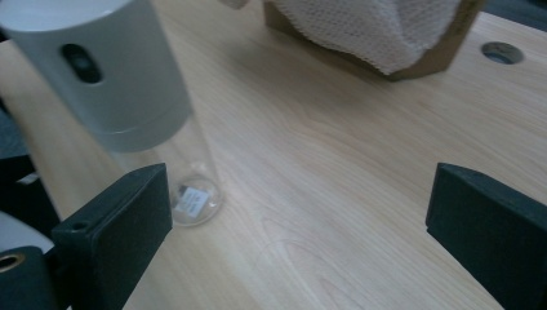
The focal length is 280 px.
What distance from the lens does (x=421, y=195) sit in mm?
249

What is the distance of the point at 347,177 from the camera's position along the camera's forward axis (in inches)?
10.41

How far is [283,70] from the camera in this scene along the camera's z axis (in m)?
0.365

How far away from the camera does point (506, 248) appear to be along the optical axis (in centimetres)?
6.3

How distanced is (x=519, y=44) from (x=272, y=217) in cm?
40.3

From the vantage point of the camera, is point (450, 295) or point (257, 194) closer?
point (450, 295)

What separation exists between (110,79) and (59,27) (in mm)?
24

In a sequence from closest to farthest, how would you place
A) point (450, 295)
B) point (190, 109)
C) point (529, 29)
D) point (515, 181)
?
point (190, 109) → point (450, 295) → point (515, 181) → point (529, 29)

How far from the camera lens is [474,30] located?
1.295 ft

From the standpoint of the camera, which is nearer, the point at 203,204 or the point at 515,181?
the point at 203,204

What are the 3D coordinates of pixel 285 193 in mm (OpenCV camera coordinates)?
(12, 35, 259)

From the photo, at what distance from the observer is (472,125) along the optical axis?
29.3 cm

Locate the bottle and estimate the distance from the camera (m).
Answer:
[102,71], 0.114 m

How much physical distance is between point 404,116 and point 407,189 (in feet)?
0.301

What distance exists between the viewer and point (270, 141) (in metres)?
0.296

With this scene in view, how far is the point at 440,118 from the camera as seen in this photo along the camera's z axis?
0.990 ft

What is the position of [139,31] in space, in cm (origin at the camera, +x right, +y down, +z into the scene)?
(-5.5, -5.1, 11.6)

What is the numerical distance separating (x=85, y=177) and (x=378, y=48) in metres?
0.312
